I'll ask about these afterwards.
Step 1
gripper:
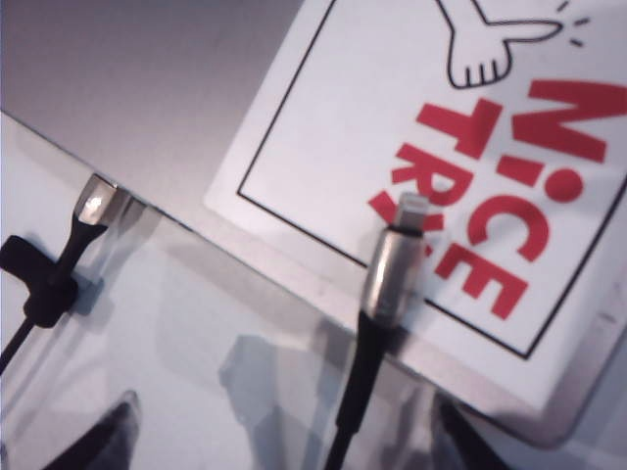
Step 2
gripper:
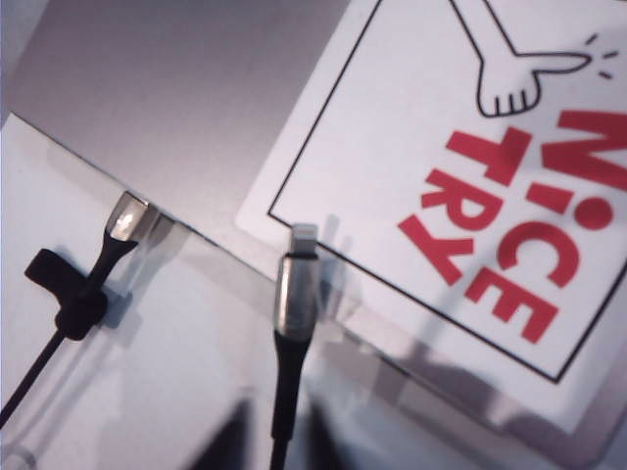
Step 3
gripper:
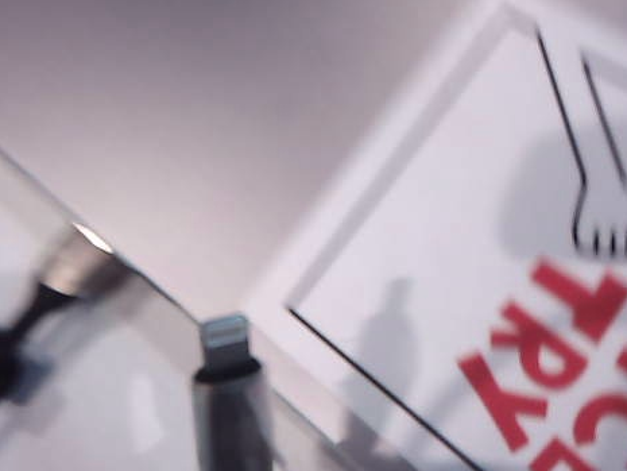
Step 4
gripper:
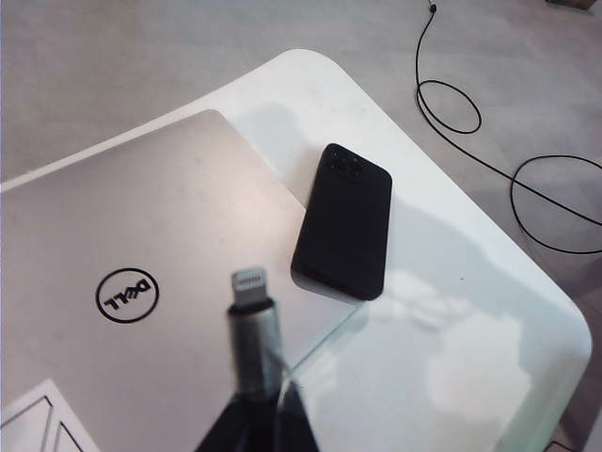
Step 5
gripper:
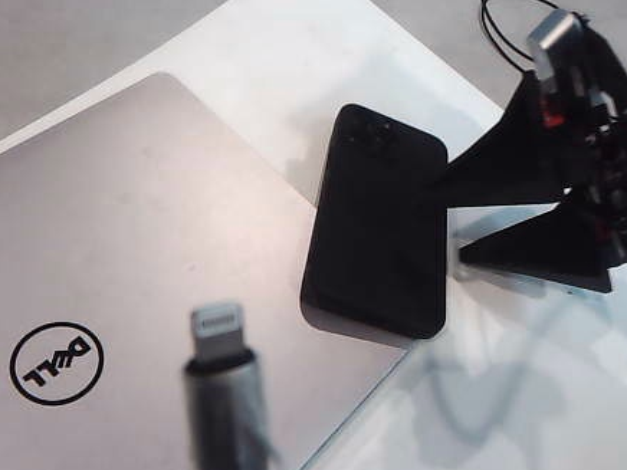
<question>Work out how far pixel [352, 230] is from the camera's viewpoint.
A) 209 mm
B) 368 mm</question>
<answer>B</answer>
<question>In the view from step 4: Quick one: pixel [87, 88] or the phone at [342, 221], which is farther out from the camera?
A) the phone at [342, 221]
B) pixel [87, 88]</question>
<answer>B</answer>
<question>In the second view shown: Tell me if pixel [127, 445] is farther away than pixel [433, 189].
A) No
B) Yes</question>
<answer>B</answer>
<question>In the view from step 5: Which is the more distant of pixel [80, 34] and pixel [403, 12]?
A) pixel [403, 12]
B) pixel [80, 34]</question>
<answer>A</answer>
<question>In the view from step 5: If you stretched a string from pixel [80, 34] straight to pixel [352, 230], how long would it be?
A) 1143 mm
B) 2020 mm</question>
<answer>A</answer>
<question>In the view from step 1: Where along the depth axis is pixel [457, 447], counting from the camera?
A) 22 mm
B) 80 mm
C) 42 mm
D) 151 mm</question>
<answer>B</answer>
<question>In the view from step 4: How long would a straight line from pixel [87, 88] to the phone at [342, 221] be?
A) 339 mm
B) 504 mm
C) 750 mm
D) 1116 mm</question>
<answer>D</answer>
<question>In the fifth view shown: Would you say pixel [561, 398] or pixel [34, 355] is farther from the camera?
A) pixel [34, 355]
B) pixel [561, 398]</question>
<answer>B</answer>
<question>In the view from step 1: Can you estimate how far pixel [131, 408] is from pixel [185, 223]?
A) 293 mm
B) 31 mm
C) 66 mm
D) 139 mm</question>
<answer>C</answer>
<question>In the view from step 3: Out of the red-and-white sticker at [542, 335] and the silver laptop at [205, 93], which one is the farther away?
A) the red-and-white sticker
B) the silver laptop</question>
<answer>B</answer>
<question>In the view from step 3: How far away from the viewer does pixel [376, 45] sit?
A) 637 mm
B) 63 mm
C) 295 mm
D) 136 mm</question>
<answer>D</answer>
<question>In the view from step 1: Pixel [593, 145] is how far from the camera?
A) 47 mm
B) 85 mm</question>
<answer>B</answer>
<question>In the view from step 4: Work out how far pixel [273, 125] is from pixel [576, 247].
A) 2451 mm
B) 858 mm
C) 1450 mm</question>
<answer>C</answer>
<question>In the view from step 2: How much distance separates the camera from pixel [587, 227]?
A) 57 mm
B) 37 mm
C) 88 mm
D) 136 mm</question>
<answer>C</answer>
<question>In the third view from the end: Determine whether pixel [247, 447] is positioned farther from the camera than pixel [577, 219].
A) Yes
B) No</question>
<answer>B</answer>
